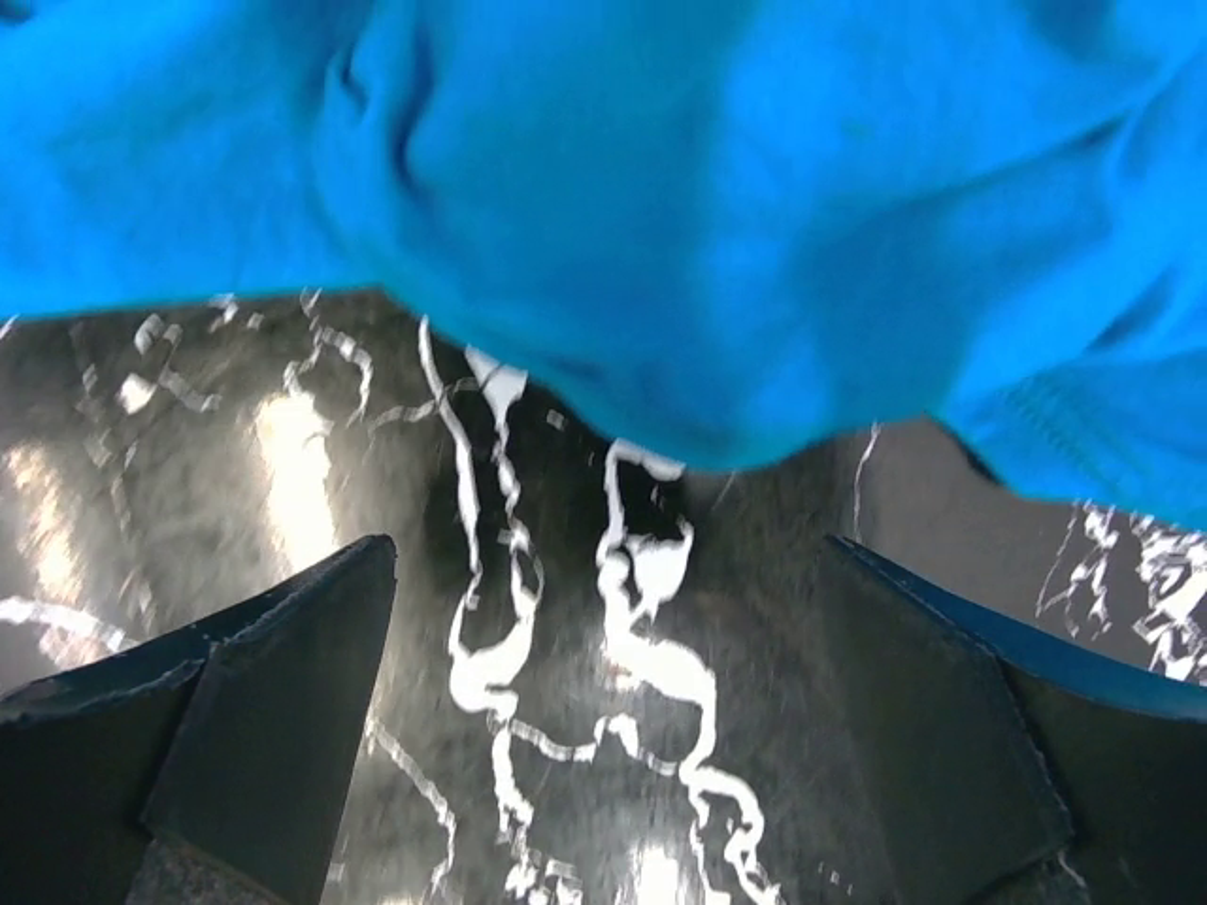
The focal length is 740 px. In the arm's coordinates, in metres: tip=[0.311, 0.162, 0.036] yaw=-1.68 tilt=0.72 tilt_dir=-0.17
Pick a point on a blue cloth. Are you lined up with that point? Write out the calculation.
Blue cloth: at (764, 227)
Where the gripper would land if lowered straight down: (598, 526)
Offset right in the picture ≈ 0.026 m
Offset up in the picture ≈ 0.061 m
Picture right, in the arm's axes = (cos(yaw), sin(yaw)) = (cos(-1.68), sin(-1.68)) = (-0.109, -0.994)
Picture up, in the arm's axes = (-sin(yaw), cos(yaw)) = (0.994, -0.109)
Move = offset right · picture right + offset up · picture up = 0.026 · (-0.109, -0.994) + 0.061 · (0.994, -0.109) = (0.058, -0.032) m
Target = tip + move = (0.311, 0.162) + (0.058, -0.032) = (0.369, 0.130) m
Distance to move = √(0.058² + (-0.032)²) = 0.066 m
Lined up (within 0.02 m)? 0.066 ≥ 0.02, so no
